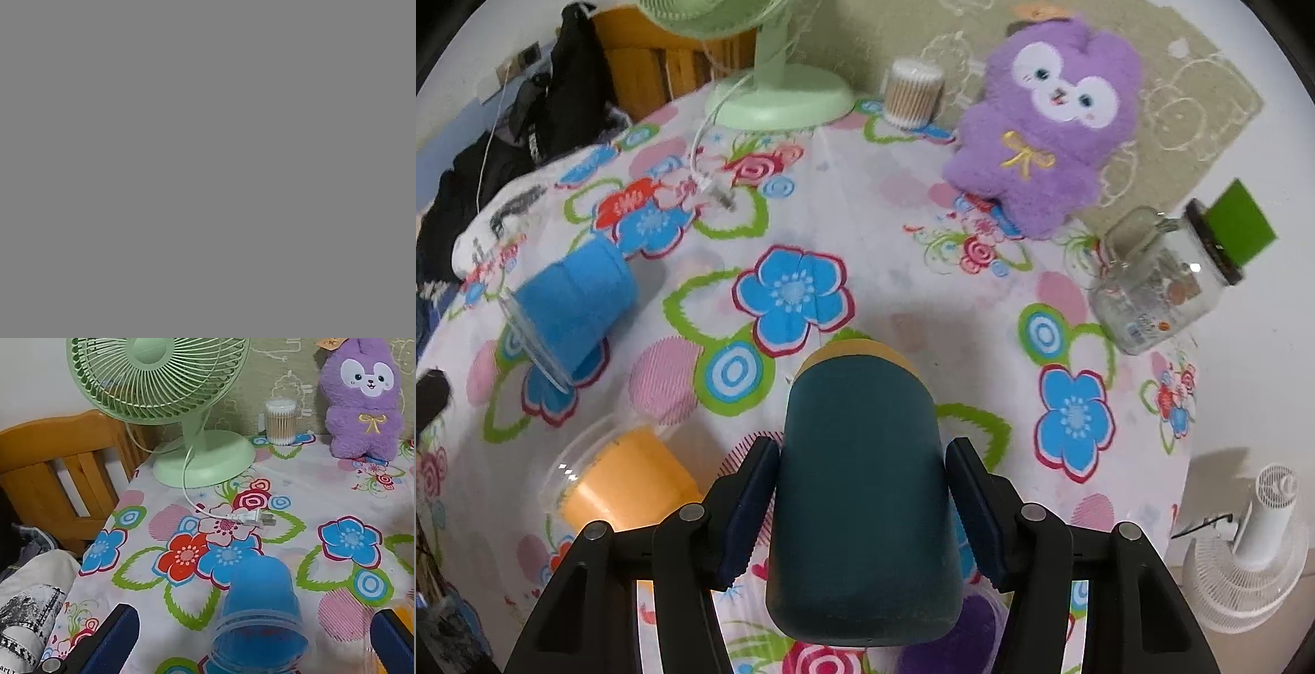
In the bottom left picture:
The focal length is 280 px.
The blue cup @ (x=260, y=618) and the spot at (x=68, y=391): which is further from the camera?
The spot at (x=68, y=391).
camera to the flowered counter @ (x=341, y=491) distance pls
34.8 centimeters.
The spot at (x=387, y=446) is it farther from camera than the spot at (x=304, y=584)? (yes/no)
Yes.
